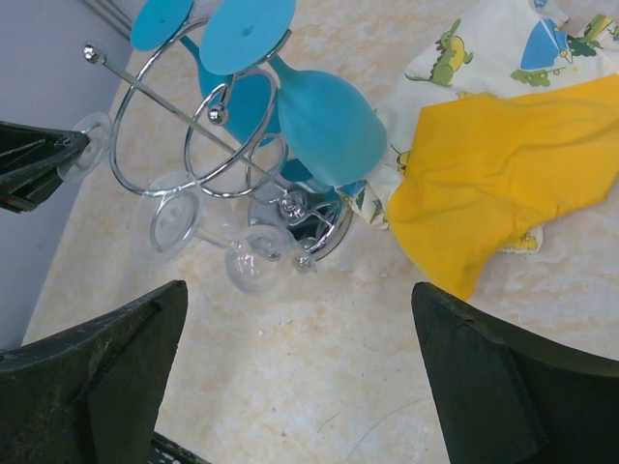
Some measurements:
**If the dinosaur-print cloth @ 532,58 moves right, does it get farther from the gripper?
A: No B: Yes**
B

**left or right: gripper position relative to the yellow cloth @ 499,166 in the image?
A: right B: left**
B

